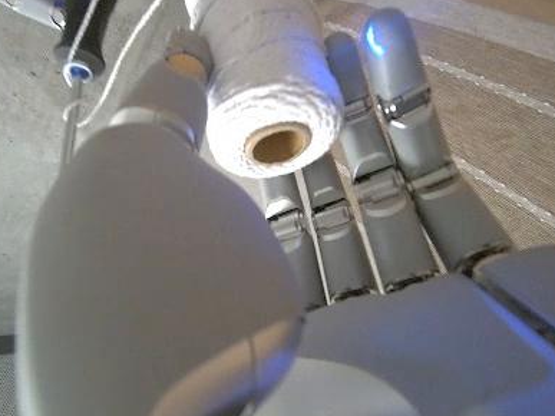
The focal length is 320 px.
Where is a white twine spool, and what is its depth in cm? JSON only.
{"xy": [263, 68], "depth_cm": 10.4}
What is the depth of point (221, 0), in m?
0.12
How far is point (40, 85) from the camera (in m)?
0.82
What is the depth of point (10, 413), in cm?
99.3
